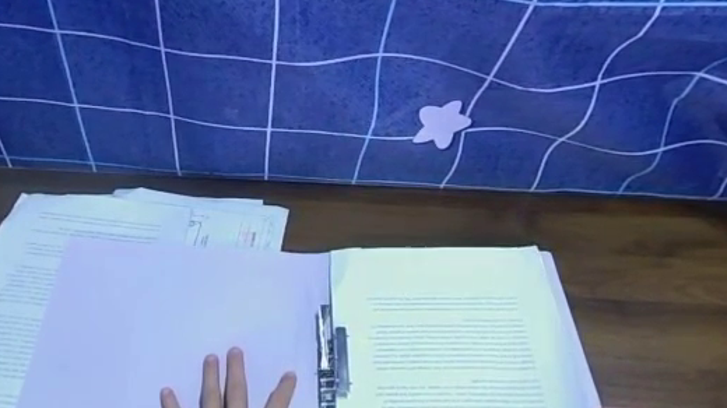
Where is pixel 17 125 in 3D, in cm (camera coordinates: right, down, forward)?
(-38.6, -9.5, 69.4)

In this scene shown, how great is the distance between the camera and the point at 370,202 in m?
0.78

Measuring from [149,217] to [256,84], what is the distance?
225 mm

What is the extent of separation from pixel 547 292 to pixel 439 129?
0.664 ft

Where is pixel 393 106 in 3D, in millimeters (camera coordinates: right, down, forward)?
(28, -108, 667)

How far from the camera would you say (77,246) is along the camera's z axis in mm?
680

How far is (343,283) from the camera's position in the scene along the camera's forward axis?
2.199 feet

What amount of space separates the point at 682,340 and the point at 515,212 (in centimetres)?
20.8

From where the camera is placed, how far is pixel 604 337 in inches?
27.09

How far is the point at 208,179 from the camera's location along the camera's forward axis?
2.535ft

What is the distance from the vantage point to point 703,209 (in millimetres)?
860

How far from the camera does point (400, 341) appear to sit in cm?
63.3

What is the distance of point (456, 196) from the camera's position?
80.6cm

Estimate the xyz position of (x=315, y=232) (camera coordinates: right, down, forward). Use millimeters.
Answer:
(-54, 33, 733)

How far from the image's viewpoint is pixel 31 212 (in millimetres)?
709

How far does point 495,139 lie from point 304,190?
22.1cm
